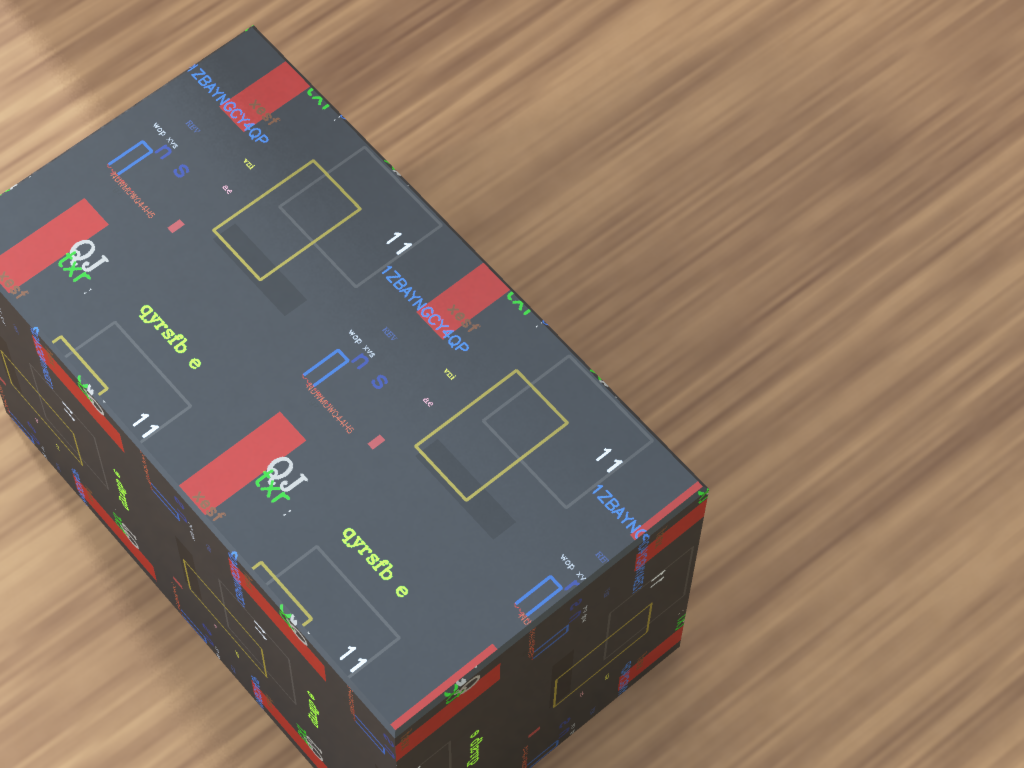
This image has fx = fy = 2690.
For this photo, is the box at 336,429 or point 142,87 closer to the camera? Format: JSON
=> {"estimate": "box at 336,429"}
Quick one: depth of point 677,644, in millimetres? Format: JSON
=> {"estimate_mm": 508}
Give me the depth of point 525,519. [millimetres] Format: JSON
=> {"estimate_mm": 445}
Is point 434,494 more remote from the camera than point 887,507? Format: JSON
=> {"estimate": false}
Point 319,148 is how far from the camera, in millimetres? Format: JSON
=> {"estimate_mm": 478}
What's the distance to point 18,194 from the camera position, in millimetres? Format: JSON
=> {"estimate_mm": 473}
